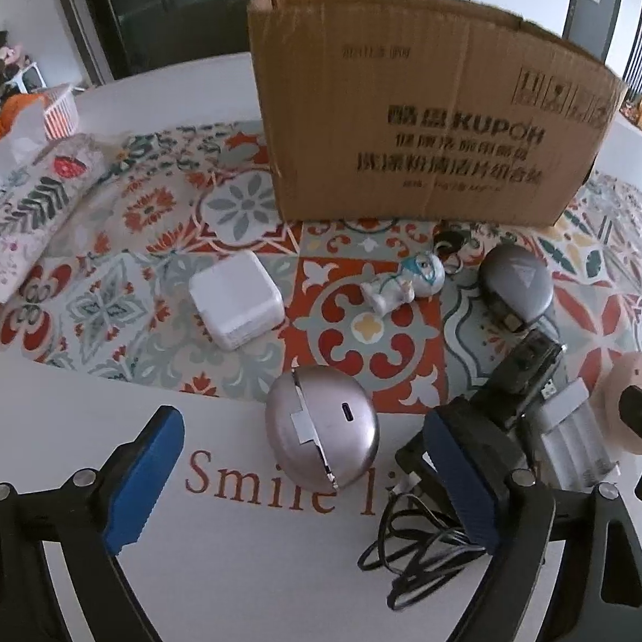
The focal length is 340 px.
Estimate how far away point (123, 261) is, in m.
0.235
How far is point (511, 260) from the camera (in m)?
0.179
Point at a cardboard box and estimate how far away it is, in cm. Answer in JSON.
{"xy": [422, 111], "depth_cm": 14.9}
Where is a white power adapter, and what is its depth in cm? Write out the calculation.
Pixel: (236, 300)
Edge pixels: (218, 262), (257, 337)
Size in pixels = √((257 - 218)² + (337 - 262)²) = 85 px
True size ≈ 4.8 cm
Depth = focal length × true size / size in pixels = 340 × 4.8 / 85 = 19.2 cm
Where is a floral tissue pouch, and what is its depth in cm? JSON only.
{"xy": [29, 216], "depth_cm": 22.0}
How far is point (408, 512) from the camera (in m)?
0.135
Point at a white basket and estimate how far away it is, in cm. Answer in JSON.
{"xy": [60, 113], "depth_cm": 33.3}
